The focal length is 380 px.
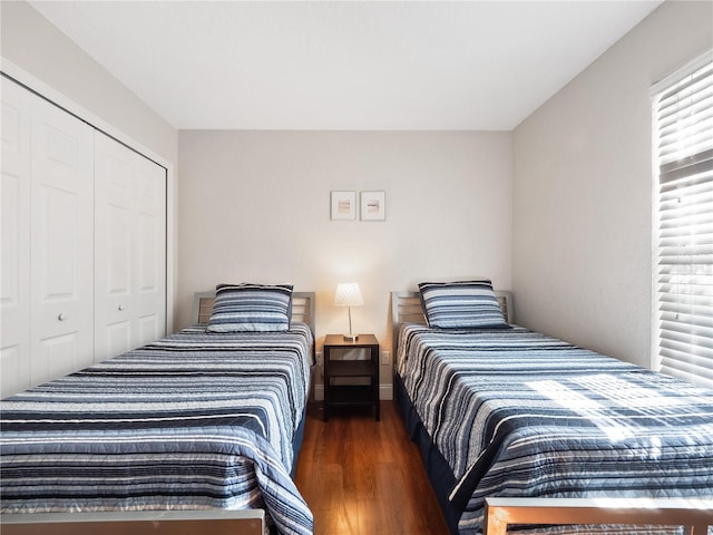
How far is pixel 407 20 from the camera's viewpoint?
188 cm

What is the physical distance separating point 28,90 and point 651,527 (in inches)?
116

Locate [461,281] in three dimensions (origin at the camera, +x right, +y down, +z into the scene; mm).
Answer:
(941, 124, 3389)

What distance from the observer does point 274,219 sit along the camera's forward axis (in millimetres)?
3355

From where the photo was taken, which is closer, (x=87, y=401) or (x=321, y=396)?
(x=87, y=401)

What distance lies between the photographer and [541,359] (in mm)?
1997

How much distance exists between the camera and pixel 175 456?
3.55 feet

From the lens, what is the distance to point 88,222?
2.18 metres

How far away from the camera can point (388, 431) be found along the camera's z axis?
273cm

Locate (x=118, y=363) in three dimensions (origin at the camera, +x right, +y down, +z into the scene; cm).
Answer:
(-121, 49, 193)

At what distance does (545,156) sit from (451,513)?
2492mm

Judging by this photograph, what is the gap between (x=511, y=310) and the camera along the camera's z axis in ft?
11.1

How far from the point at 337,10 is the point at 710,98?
1.69 m

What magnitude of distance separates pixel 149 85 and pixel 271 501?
104 inches

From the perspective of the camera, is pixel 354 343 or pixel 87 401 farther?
pixel 354 343

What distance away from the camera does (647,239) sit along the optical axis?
1910mm

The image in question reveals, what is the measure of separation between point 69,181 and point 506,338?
277cm

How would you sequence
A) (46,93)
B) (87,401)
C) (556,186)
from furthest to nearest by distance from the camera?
(556,186)
(46,93)
(87,401)

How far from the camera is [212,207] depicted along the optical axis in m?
3.35

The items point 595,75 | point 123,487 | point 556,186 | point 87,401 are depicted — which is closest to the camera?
point 123,487

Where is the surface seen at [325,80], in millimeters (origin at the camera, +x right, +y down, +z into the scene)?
(-200, -1216, 2471)

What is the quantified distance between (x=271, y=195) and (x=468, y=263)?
6.13 ft

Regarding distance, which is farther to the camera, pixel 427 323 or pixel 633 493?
pixel 427 323
